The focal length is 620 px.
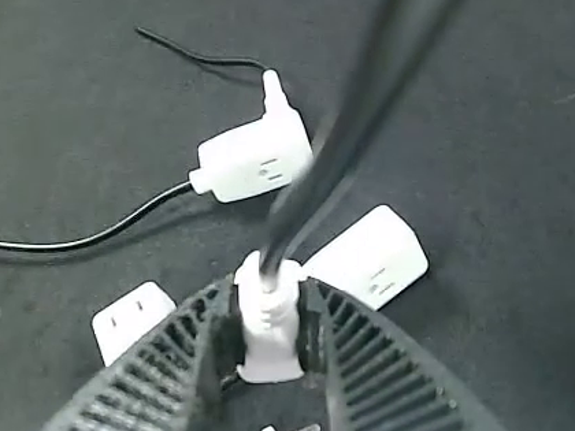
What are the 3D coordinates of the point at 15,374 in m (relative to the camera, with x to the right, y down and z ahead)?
(-0.112, 0.065, 0.263)

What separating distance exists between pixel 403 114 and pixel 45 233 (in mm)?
177

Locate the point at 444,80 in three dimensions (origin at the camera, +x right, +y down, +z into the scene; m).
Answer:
(0.073, -0.063, 0.286)

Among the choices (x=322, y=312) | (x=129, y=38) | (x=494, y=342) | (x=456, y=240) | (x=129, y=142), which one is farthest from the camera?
(x=129, y=38)

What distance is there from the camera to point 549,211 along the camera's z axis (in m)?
0.238

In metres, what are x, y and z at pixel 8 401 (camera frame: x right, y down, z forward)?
(-0.112, 0.075, 0.257)

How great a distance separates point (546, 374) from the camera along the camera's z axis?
20.8 cm

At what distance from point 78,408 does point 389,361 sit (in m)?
0.048

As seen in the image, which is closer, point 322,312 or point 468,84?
point 322,312

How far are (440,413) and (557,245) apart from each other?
6.36 inches

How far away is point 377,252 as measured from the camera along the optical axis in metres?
0.226

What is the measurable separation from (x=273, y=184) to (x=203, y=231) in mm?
37

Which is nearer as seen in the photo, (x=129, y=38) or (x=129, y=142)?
(x=129, y=142)

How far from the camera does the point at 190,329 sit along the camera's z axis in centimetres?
11.2

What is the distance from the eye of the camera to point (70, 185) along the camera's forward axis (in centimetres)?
31.2

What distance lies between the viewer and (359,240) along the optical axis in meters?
0.228

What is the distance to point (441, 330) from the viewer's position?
0.225 metres

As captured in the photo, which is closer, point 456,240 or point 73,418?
point 73,418

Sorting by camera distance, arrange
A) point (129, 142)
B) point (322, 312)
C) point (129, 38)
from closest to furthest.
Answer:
1. point (322, 312)
2. point (129, 142)
3. point (129, 38)

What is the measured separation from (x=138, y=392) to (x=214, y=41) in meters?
0.275

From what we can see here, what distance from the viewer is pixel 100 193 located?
30.3 cm

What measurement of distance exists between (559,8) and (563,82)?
47mm

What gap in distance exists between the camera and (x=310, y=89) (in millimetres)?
304
